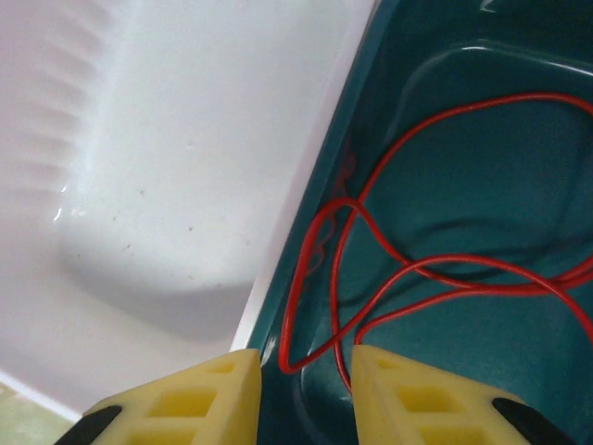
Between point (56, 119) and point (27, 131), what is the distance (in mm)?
16

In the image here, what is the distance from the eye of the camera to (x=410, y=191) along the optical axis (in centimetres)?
17.6

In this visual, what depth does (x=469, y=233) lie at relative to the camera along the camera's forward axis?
0.563ft

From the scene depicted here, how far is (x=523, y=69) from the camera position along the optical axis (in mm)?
164

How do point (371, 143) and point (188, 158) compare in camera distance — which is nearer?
point (371, 143)

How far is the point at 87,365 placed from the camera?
0.169m

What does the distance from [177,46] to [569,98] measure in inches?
7.74

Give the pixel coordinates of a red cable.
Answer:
(489, 289)

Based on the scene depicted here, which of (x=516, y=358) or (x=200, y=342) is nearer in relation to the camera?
(x=516, y=358)

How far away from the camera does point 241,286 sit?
0.195 m

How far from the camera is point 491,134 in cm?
16.8

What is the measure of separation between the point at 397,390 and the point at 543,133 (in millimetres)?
152

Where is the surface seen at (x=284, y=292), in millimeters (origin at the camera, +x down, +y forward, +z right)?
(25, 129, -5)

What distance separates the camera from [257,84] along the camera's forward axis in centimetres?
19.1

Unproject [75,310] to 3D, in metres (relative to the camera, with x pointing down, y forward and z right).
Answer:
(0.049, 0.200, -0.125)

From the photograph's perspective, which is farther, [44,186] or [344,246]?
[44,186]

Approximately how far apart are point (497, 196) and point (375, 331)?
88mm

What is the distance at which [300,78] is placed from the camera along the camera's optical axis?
185 mm

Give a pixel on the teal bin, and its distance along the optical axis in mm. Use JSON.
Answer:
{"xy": [408, 38], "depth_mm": 145}
